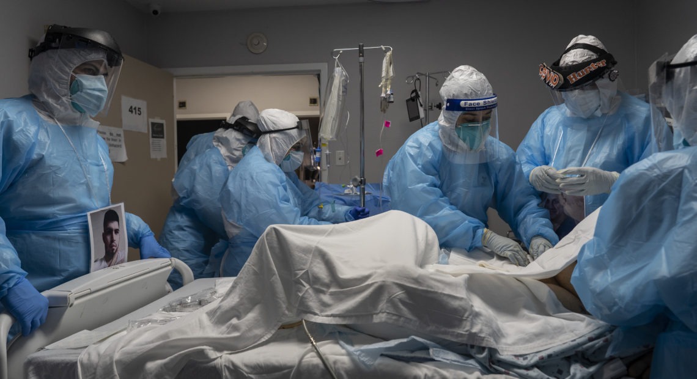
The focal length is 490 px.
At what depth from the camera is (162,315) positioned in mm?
1705

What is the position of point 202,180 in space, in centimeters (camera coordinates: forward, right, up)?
(339, -101, 7)

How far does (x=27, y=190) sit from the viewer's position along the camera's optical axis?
1.89 m

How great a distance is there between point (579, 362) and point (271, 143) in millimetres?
2267

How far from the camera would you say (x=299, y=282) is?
4.73 ft

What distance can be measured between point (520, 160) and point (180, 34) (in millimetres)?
3494

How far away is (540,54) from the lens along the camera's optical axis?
432cm

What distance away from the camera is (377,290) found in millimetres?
1363

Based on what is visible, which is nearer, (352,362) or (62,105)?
(352,362)

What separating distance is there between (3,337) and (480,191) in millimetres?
2052

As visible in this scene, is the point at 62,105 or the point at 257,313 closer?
the point at 257,313

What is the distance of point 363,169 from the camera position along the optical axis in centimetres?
290

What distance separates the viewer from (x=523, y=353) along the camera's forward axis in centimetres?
129

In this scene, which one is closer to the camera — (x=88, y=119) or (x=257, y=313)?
(x=257, y=313)

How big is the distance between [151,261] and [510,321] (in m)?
1.47

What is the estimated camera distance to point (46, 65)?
79.2 inches

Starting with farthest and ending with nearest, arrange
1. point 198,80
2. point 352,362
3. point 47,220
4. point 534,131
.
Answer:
point 198,80
point 534,131
point 47,220
point 352,362

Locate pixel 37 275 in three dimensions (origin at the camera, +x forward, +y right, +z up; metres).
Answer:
(1.94, -1.23, -0.34)

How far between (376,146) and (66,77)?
114 inches

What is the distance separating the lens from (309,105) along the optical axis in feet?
21.3

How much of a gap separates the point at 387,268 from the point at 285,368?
15.3 inches

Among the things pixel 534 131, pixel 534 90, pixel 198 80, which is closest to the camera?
pixel 534 131

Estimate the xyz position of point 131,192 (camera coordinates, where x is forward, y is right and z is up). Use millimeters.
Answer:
(4062, -1796, -28)
